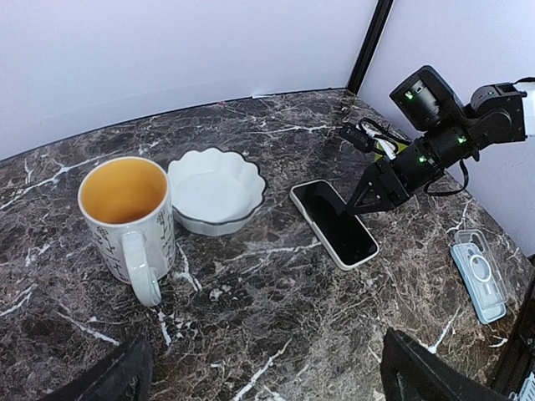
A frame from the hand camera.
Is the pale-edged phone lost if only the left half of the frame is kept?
Yes
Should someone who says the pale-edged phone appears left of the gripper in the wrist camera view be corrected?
Yes
